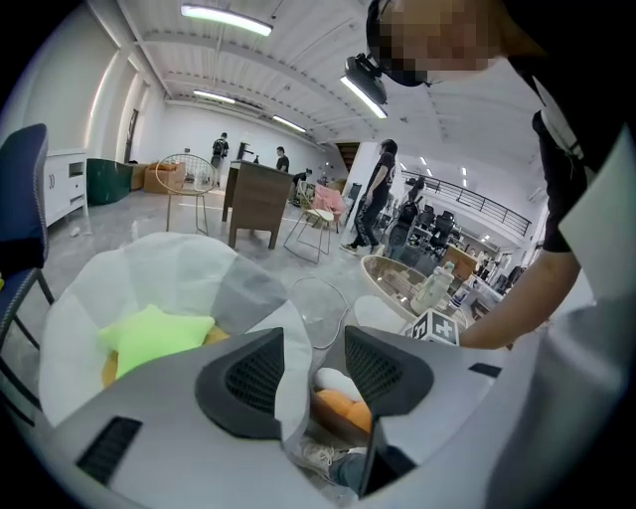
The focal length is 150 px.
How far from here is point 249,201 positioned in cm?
113.7

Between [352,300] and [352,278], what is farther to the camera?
[352,278]

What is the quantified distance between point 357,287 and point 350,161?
515.5 cm

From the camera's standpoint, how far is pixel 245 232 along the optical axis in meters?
1.673

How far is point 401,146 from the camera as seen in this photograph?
3.279m

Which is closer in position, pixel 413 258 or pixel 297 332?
pixel 297 332

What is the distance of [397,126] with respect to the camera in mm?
2565

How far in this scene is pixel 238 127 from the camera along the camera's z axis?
354.6 cm

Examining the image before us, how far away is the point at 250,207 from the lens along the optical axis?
1.170 meters

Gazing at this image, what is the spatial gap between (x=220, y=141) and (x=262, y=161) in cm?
151.7

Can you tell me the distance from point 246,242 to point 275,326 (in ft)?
3.938

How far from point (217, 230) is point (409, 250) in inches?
136.62

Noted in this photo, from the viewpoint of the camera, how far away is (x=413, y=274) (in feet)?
2.450

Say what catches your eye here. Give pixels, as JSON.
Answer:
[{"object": "star pillow", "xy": [149, 338]}]

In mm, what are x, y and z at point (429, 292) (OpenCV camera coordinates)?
(367, 121, 397)

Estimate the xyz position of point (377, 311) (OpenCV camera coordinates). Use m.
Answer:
(0.362, 0.327, 0.790)

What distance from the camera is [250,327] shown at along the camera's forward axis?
48.4 centimetres
